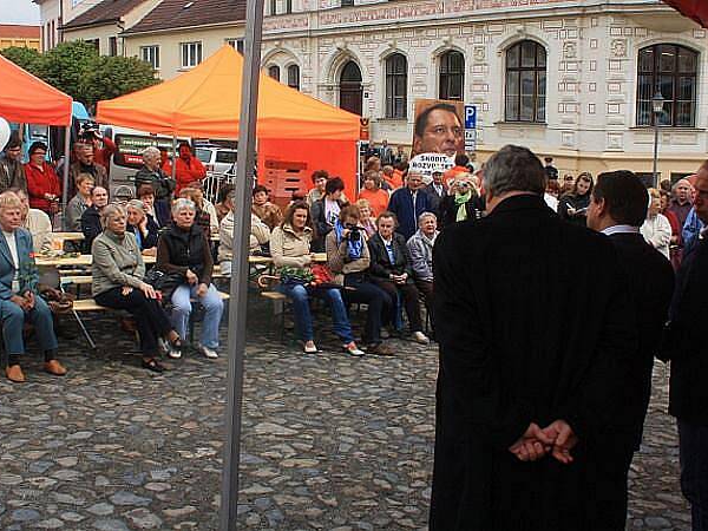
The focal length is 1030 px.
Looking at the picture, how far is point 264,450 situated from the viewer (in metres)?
6.29

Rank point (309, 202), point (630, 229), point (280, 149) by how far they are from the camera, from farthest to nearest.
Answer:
point (280, 149) → point (309, 202) → point (630, 229)

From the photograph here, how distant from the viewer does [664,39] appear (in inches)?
1146

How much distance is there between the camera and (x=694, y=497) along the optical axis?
13.1ft

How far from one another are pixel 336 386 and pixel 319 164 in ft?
26.6

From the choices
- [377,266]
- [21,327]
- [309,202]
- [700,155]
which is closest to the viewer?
[21,327]

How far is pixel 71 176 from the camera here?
13528 millimetres

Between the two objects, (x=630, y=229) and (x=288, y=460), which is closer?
(x=630, y=229)

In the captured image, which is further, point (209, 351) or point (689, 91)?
point (689, 91)

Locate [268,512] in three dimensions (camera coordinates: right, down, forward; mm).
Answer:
(-429, 1243, 5179)

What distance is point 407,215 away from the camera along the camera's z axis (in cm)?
1170

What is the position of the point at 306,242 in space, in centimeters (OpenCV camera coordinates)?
(-45, -22, 981)

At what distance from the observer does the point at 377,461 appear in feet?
19.9

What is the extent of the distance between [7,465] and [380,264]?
4603mm

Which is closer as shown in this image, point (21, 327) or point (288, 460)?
point (288, 460)

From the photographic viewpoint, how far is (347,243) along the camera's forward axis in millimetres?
9449

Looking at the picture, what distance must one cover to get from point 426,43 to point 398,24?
4.71 feet

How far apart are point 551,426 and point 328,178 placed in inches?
383

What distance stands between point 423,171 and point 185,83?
14.0 feet

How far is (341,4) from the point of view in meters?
36.5

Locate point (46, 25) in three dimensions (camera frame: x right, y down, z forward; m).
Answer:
(-18.95, -14.82, 64.18)

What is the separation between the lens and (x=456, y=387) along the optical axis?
3.19 meters

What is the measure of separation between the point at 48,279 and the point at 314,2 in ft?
97.7
